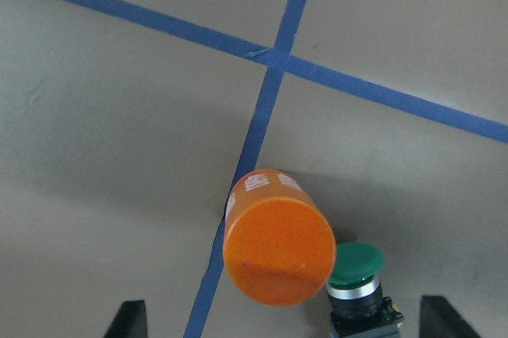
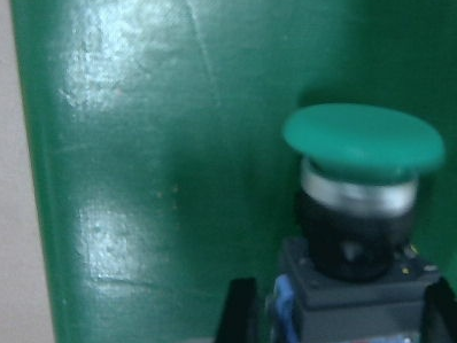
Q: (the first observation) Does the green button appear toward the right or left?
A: right
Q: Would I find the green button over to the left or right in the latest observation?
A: right
